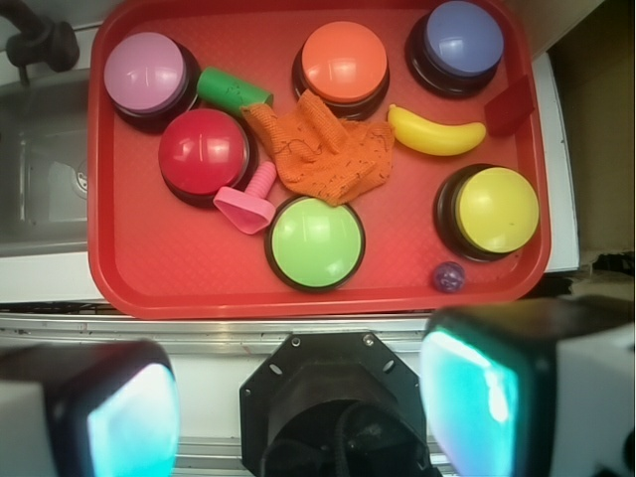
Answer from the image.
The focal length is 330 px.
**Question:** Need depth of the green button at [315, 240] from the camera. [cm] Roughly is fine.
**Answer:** roughly 26 cm

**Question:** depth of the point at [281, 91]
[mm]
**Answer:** roughly 298 mm

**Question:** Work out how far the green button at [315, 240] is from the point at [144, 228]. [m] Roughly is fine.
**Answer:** roughly 0.16 m

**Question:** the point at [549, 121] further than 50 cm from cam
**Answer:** no

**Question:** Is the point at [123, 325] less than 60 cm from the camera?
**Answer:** yes

